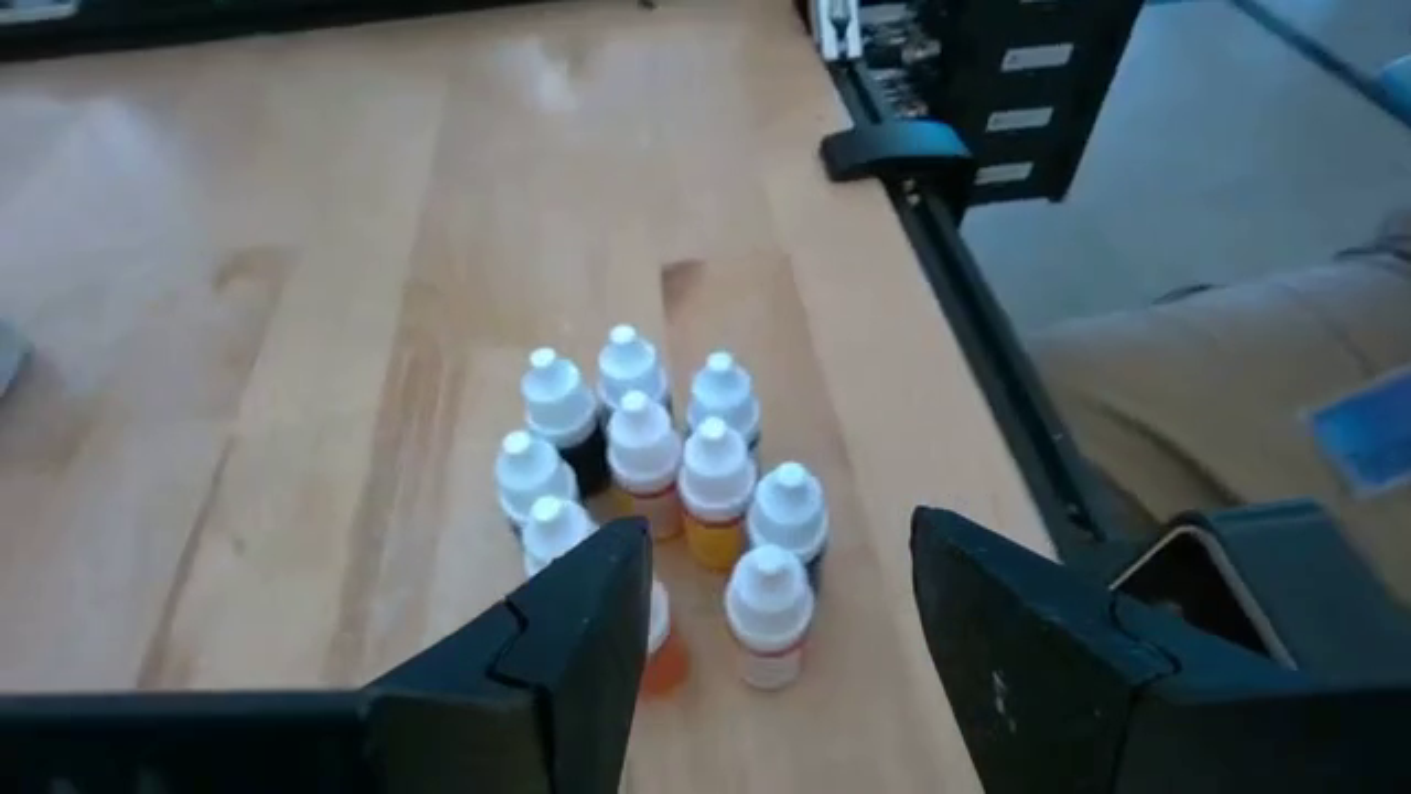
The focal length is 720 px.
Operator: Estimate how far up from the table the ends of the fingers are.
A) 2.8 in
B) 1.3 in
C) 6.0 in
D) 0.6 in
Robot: A) 2.8 in
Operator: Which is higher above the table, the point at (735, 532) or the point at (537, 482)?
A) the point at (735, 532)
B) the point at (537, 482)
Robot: B) the point at (537, 482)
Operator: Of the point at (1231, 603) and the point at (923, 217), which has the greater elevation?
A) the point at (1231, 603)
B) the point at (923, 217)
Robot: A) the point at (1231, 603)
